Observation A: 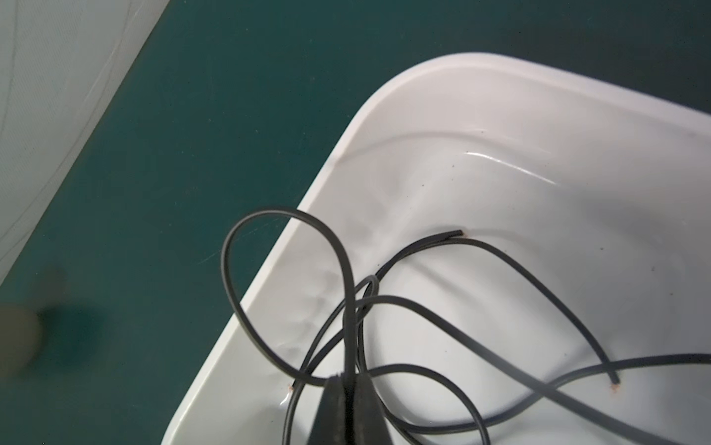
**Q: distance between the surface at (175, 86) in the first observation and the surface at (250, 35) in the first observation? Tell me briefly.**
About 9.6 cm apart.

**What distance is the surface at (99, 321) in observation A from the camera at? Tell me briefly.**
Somewhere near 28.8 cm.

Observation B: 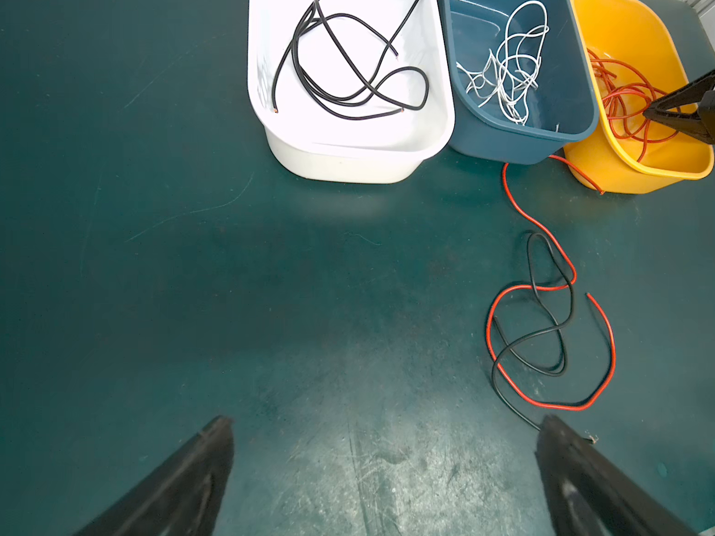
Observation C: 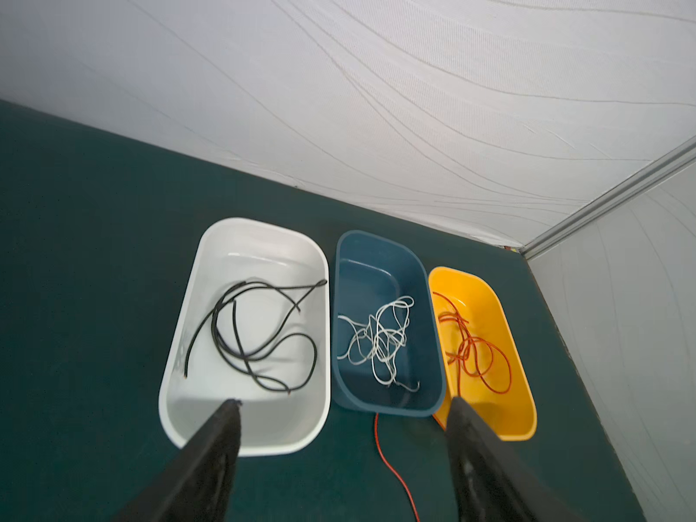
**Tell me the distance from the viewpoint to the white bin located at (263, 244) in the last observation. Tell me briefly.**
Close to 41.0 cm.

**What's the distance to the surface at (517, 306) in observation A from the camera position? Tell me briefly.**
Around 16.4 cm.

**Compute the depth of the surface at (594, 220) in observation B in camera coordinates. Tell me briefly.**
That's 34.4 cm.

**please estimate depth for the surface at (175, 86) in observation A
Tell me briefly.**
I'd say 32.6 cm.

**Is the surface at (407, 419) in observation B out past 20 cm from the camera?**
Yes.

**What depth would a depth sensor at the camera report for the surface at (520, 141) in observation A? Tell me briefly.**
The depth is 15.7 cm.

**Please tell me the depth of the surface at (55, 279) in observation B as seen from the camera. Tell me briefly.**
Depth: 23.2 cm.

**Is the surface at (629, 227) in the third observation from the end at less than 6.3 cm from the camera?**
No.

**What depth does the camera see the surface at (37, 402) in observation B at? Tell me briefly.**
Approximately 21.4 cm.

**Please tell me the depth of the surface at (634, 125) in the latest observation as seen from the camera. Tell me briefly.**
Approximately 52.7 cm.

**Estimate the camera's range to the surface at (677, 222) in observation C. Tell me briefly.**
59.4 cm from the camera.

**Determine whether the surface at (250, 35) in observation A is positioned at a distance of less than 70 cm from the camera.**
Yes.

